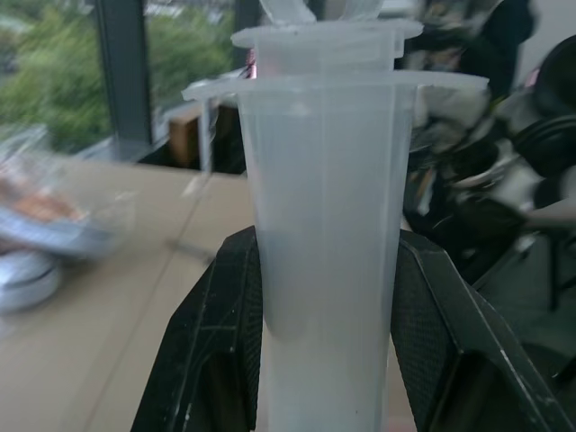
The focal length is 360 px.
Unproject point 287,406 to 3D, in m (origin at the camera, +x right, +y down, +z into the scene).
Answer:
(0.000, 0.052, 0.097)

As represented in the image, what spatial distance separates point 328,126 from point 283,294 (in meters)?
0.04

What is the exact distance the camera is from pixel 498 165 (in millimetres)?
352

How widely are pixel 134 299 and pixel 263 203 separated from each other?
394 mm

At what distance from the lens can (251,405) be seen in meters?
0.07

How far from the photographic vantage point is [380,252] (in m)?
0.08

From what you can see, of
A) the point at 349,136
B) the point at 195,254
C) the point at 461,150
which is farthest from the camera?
the point at 195,254

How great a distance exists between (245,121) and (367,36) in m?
0.03

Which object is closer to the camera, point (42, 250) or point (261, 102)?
point (261, 102)

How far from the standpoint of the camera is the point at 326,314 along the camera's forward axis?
0.08 metres

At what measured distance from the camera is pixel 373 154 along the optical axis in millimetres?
70

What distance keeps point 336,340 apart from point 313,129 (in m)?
0.05

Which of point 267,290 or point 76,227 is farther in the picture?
point 76,227

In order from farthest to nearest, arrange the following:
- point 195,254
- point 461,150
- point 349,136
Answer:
point 195,254 → point 461,150 → point 349,136

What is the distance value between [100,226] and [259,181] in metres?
0.42

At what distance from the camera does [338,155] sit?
0.07 meters

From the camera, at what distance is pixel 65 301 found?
39.3cm

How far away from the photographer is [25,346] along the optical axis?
1.112ft

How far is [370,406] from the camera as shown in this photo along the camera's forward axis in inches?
3.67

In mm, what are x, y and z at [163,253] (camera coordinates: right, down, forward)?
(-178, 49, 499)

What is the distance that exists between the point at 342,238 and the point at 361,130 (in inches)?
0.89

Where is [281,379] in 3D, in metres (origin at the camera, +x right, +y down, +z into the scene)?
(-0.002, 0.043, 0.095)

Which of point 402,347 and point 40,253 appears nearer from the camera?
point 402,347
